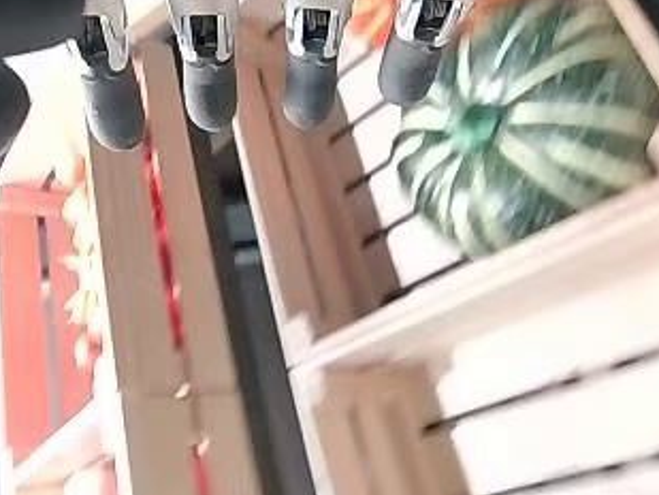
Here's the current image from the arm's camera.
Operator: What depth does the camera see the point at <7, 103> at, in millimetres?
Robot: 60 millimetres
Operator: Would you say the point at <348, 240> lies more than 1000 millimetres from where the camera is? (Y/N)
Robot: N
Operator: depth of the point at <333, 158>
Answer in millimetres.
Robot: 822 millimetres
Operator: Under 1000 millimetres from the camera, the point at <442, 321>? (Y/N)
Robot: Y
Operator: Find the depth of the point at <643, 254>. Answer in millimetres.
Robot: 537 millimetres
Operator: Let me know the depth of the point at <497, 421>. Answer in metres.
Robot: 0.650 metres
